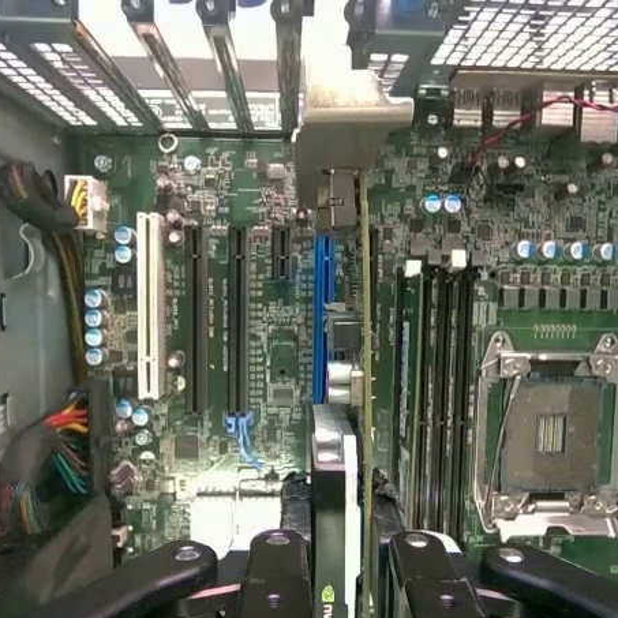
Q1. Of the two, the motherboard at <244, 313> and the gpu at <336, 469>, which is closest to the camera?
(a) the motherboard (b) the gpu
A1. b

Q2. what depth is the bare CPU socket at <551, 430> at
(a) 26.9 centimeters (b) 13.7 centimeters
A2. a

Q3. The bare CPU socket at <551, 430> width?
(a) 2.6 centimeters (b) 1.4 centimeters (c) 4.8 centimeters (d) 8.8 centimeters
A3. c

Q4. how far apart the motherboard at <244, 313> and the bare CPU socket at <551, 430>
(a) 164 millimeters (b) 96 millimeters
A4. a

